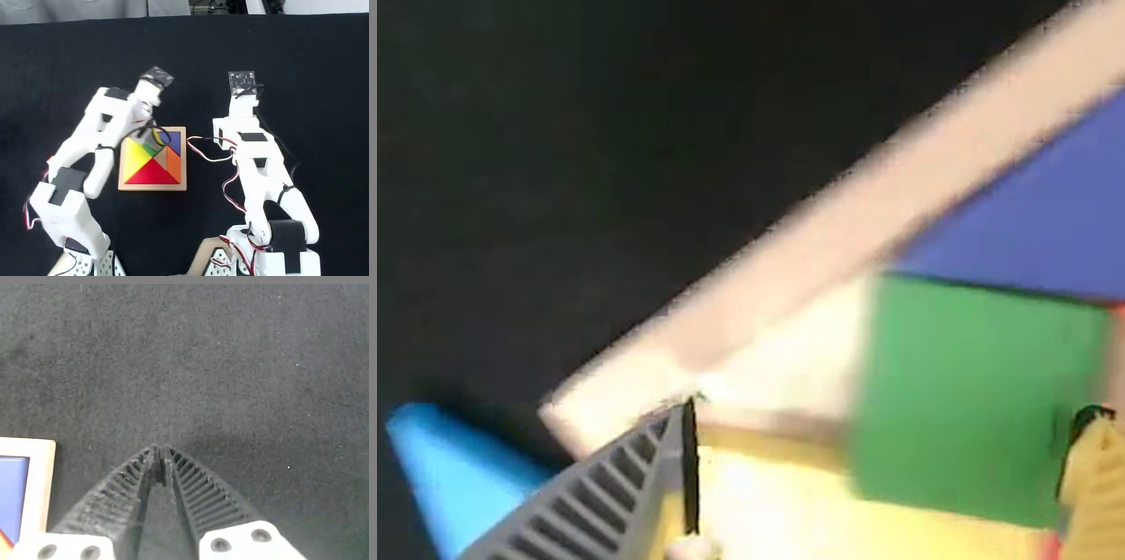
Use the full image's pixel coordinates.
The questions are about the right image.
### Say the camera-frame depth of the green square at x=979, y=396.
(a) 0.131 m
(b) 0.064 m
a

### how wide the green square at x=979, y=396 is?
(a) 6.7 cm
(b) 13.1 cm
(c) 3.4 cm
c

